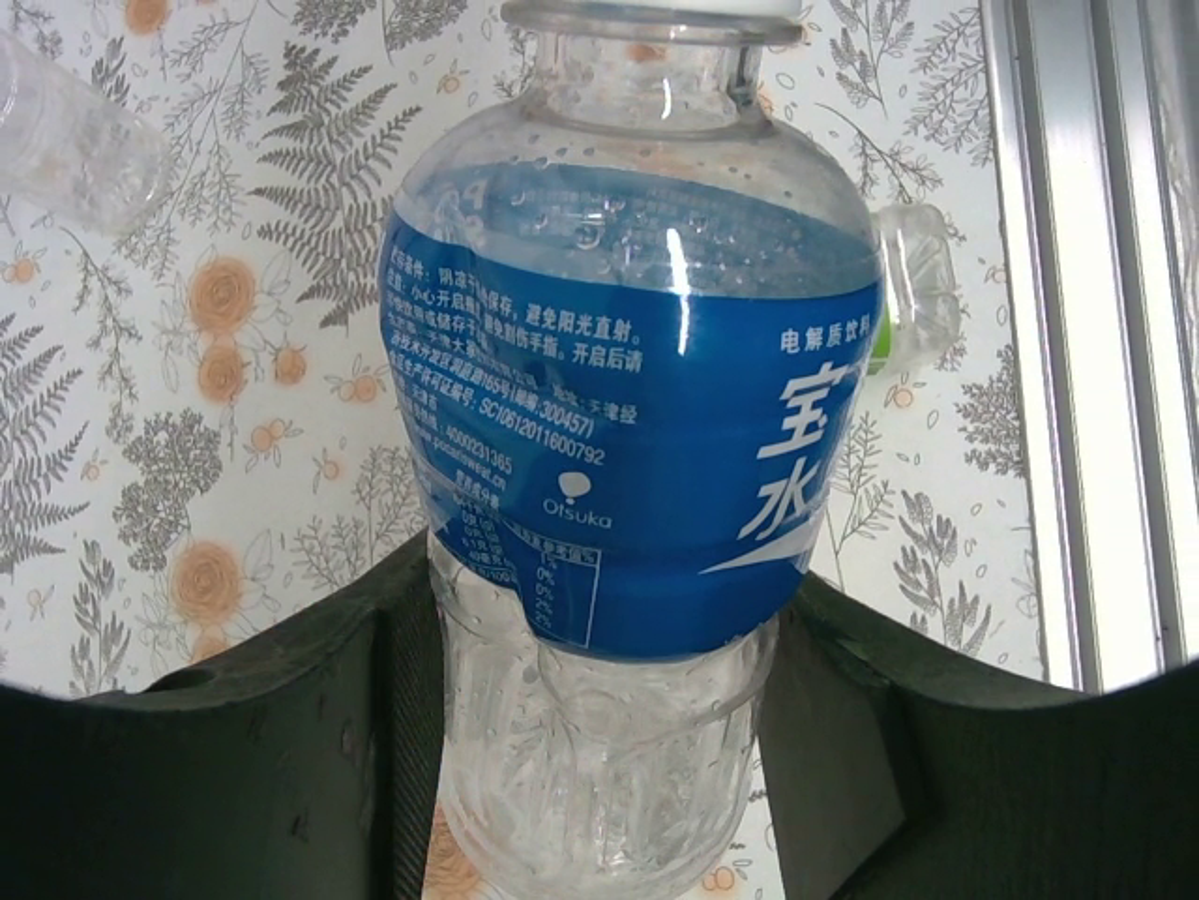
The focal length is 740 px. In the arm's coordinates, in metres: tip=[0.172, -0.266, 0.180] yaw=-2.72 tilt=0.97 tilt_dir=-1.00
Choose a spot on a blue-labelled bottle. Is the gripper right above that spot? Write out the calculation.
Blue-labelled bottle: at (628, 450)
Where the gripper would land: (598, 543)
Error right in the image ≈ 0.021 m
Error up in the image ≈ 0.012 m
Image right, in the arm's axes = (cos(yaw), sin(yaw)) = (cos(-2.72), sin(-2.72)) = (-0.912, -0.409)
Image up, in the arm's axes = (-sin(yaw), cos(yaw)) = (0.409, -0.912)
Move = error right × image right + error up × image up = 0.021 × (-0.912, -0.409) + 0.012 × (0.409, -0.912) = (-0.014, -0.020) m
Target = tip + move = (0.172, -0.266) + (-0.014, -0.020) = (0.158, -0.286) m
Distance to move = √((-0.014)² + (-0.020)²) = 0.024 m
Lined up (within 0.02 m)? 0.024 ≥ 0.02, so no
